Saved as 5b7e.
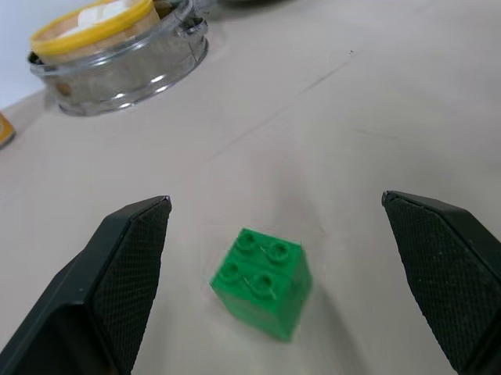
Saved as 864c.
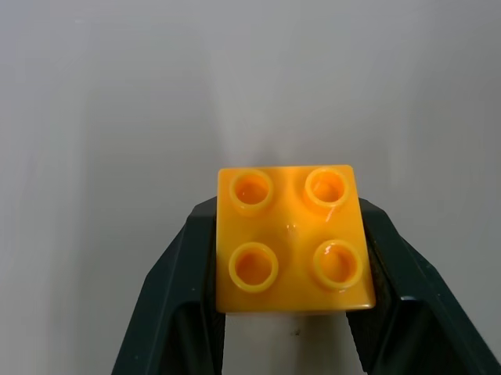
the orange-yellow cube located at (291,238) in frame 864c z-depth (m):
0.070
